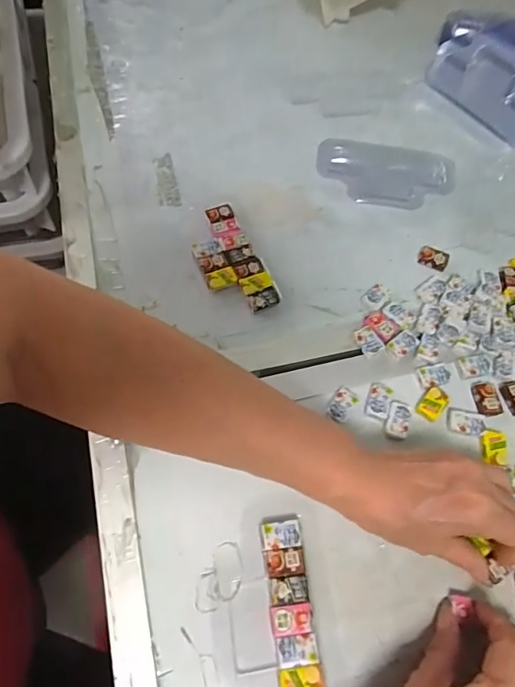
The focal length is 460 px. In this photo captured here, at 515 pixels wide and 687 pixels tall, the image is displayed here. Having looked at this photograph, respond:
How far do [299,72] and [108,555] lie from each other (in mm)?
542

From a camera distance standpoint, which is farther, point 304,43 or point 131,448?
point 304,43

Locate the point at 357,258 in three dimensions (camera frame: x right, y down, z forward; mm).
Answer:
(94, -80, 434)

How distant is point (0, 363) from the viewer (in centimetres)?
21.4

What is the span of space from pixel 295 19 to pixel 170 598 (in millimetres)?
663

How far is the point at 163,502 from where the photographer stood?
32.6 centimetres

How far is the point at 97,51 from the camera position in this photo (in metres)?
0.549

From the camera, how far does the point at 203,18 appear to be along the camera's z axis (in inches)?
23.46

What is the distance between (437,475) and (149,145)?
419 millimetres

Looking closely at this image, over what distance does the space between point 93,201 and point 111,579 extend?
1.087 ft

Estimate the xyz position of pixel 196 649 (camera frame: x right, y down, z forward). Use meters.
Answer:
(-0.038, 0.190, 0.289)

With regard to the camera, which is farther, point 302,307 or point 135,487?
point 302,307

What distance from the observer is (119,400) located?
23.7 cm

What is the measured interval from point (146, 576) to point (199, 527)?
0.045 meters

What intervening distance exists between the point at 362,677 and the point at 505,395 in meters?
0.228

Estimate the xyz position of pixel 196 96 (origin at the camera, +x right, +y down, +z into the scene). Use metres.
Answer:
(-0.068, -0.278, 0.521)

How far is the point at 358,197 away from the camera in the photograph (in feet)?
1.510

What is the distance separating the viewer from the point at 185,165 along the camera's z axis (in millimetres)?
473

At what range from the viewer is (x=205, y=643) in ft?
0.955

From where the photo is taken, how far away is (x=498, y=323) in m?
0.386

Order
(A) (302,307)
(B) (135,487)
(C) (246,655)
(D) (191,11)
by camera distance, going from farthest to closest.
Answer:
(D) (191,11)
(A) (302,307)
(B) (135,487)
(C) (246,655)

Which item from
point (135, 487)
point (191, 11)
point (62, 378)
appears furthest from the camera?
point (191, 11)

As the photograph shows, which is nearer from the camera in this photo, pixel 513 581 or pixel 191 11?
pixel 513 581
